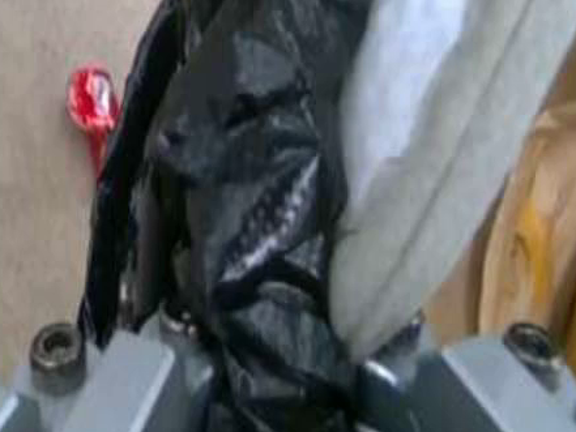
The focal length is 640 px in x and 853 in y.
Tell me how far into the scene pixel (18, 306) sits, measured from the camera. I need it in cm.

59.8 cm.

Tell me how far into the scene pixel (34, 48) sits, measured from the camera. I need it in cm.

76.0 cm.

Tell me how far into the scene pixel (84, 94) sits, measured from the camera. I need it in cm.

71.7 cm.

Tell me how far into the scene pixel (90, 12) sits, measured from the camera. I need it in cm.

85.1 cm.

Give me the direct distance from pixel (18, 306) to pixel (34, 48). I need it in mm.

281 mm.

